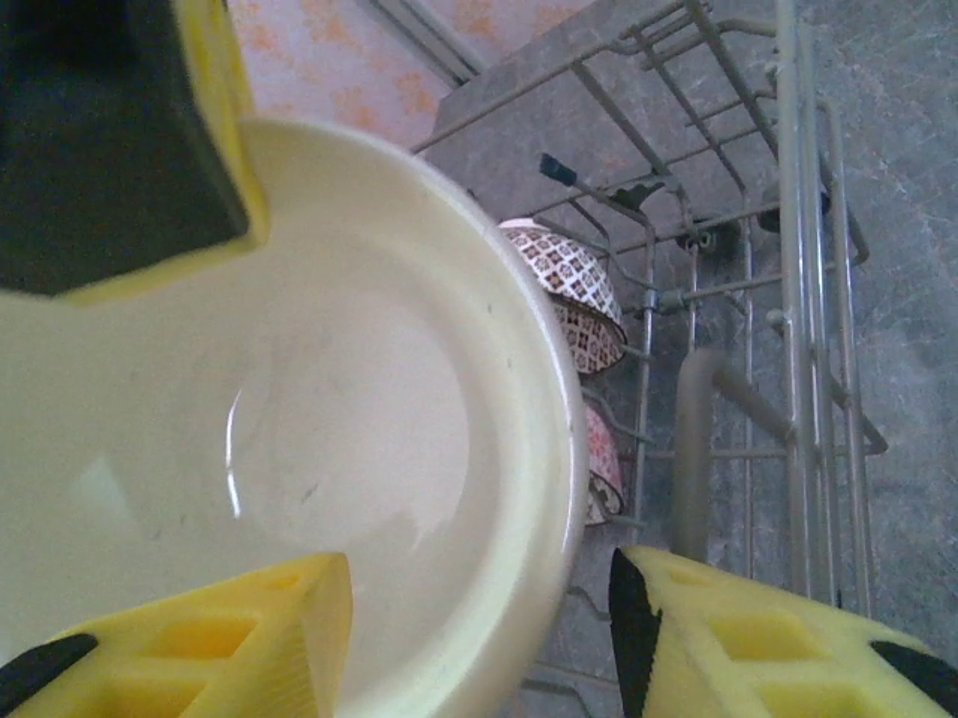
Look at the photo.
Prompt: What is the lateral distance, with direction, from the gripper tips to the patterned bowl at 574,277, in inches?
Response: 1.7 inches to the right

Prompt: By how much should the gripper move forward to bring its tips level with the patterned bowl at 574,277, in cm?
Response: 19.9 centimetres

